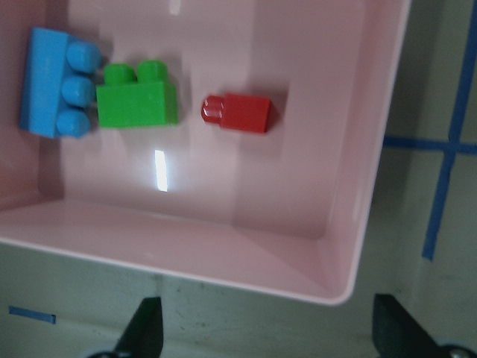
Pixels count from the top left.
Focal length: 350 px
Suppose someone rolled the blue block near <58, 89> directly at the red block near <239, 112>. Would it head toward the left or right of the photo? right
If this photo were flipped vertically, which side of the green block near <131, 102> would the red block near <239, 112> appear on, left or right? right
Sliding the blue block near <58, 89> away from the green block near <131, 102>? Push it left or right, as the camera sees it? left
